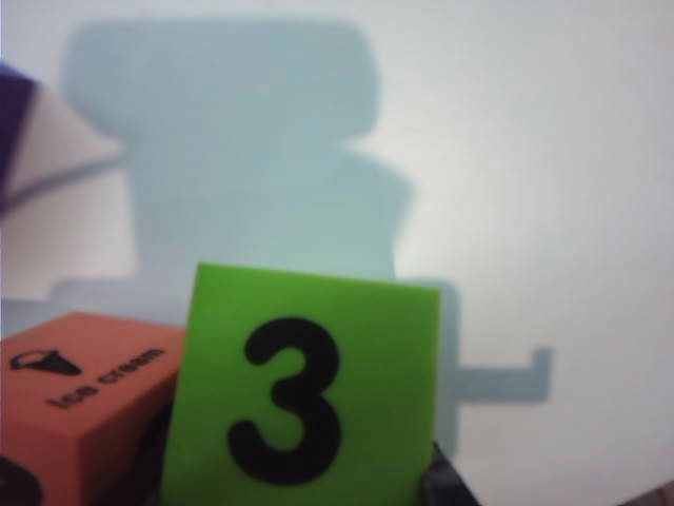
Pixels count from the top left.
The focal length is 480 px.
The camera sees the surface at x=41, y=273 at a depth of 14.3cm.
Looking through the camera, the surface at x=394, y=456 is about 8.7cm away.
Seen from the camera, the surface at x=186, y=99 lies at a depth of 13.1cm.
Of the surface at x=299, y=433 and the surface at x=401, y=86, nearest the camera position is the surface at x=299, y=433.
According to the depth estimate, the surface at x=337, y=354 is 9.2cm from the camera.
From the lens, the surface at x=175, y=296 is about 14.5cm away.
